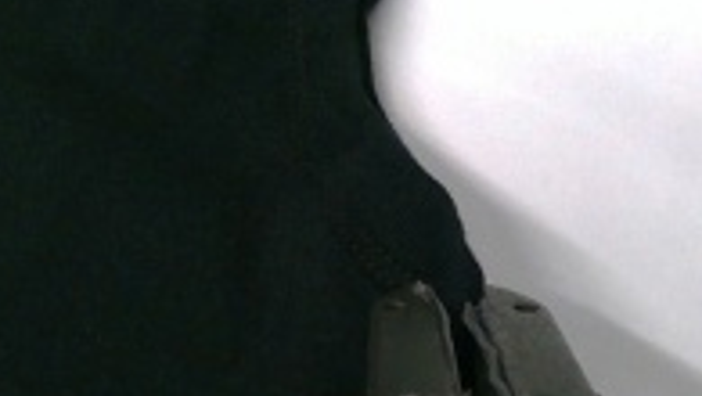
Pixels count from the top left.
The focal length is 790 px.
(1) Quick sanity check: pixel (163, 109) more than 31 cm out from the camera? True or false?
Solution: false
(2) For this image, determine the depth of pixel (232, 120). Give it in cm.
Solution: 15.7 cm
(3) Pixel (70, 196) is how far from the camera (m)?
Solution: 0.159 m
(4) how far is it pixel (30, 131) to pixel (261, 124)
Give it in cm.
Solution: 5.6 cm
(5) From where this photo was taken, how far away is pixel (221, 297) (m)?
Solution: 0.124 m
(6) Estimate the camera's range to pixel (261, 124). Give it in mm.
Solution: 153 mm
